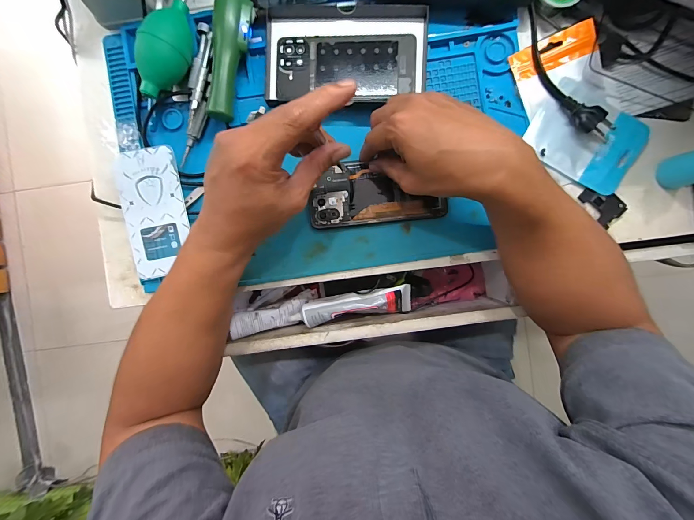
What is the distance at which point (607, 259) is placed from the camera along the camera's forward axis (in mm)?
283

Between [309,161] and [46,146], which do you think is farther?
[46,146]

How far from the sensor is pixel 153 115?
350 mm

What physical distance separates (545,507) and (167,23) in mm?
536

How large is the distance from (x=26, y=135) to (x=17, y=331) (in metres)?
0.780

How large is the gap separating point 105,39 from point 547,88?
1.702 feet

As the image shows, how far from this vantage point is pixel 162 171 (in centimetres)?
34.5

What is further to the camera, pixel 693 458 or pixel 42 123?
pixel 42 123

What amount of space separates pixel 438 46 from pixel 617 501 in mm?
436

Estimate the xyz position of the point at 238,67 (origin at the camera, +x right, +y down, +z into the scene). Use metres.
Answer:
(-0.126, -0.225, 0.350)

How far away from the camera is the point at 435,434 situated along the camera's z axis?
27.4 centimetres

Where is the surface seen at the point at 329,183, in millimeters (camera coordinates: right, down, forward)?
(-20, -89, 349)

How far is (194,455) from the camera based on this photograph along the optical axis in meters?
0.285

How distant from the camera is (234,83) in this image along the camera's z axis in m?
0.342

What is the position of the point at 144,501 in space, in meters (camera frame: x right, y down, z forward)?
(-0.166, 0.198, 0.246)

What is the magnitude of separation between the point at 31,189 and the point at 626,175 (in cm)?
181.3

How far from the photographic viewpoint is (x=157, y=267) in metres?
0.356

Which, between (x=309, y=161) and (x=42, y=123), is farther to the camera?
(x=42, y=123)

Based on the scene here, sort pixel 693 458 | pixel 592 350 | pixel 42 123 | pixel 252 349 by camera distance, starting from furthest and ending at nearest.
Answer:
1. pixel 42 123
2. pixel 252 349
3. pixel 592 350
4. pixel 693 458

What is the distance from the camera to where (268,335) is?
0.414 meters

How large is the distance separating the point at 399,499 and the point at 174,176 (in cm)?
38.5

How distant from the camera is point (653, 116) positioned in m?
0.348

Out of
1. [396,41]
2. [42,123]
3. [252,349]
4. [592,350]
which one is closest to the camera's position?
[592,350]
